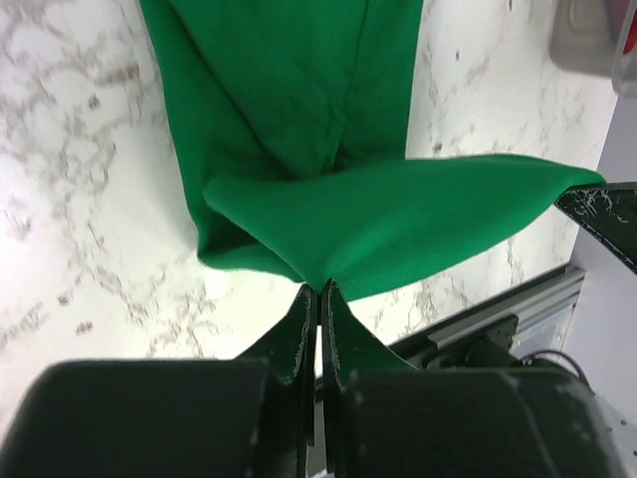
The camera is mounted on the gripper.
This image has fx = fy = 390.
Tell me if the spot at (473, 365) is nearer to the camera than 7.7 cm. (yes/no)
Yes
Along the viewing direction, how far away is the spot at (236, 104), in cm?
Measured from the camera, the spot at (236, 104) is 27 cm away.
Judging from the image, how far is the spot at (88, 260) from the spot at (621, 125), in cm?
The straight-line distance between the spot at (88, 260) and the spot at (621, 125) is 68 cm.
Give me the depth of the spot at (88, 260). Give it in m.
In this image, the depth of the spot at (88, 260) is roughly 0.25 m.
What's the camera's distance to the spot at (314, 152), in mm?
The range from the camera to the spot at (314, 152) is 292 mm.
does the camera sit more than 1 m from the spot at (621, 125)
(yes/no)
No
